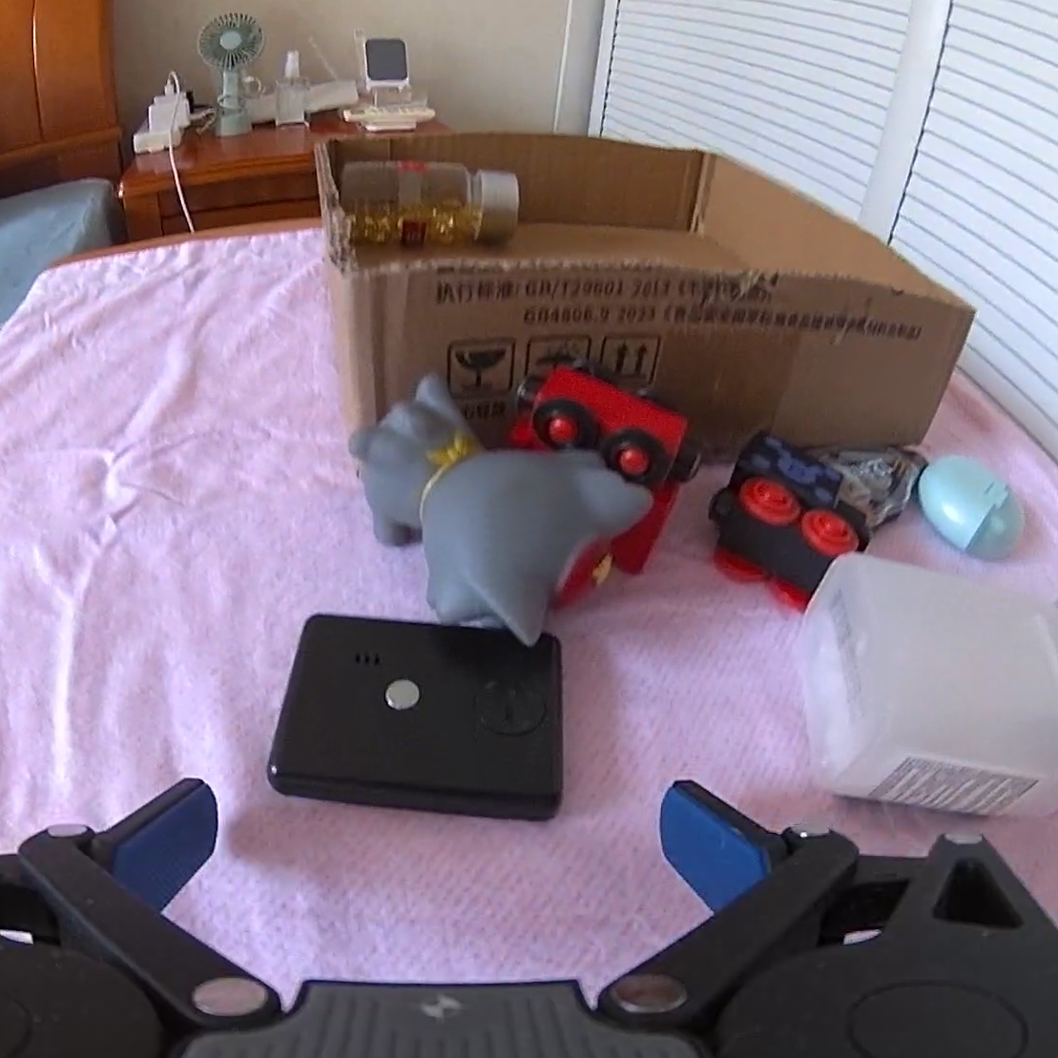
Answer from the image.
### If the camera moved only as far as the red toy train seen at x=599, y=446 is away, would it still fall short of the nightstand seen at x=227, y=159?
yes

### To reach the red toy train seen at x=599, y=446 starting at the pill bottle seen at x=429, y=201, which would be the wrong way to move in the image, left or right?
left

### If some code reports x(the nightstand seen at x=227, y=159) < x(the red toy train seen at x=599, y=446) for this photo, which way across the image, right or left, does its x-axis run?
right

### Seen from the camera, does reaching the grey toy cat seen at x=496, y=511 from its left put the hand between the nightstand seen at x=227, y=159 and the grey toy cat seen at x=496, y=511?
yes

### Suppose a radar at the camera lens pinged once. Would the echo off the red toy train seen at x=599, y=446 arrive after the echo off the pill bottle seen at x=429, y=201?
no

